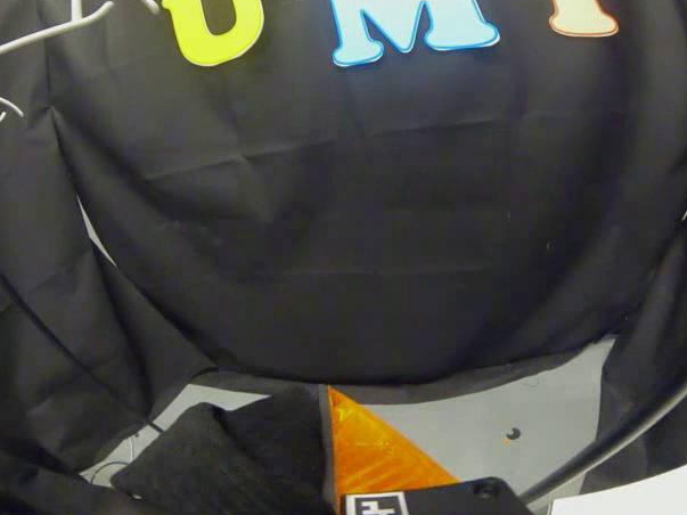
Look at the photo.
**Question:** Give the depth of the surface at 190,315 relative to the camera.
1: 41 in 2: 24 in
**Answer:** 1

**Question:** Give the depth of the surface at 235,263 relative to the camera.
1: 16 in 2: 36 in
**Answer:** 2

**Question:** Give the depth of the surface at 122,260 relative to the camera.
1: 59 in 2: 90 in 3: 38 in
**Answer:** 3

